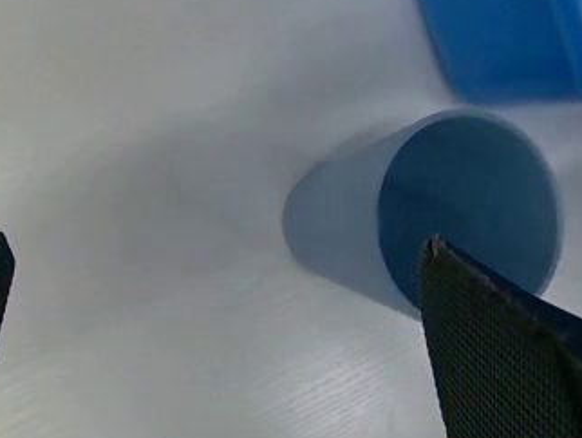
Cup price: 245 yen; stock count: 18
Please tell me the depth of pixel [360, 201] as seen from the camera. No need to be exact. Don't use digits.
Answer: Twenty-seven centimetres
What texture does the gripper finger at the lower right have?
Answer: It has a fine, mesh-like grid texture.
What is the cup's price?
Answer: The cup's price is 245 yen.
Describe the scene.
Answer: A blue cup sits on a pale surface with its open end visible. Part of a brighter blue object shows in the upper right corner, and dark gripper fingers appear at the left and lower right edges.
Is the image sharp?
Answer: No, the image looks soft and somewhat blurry.
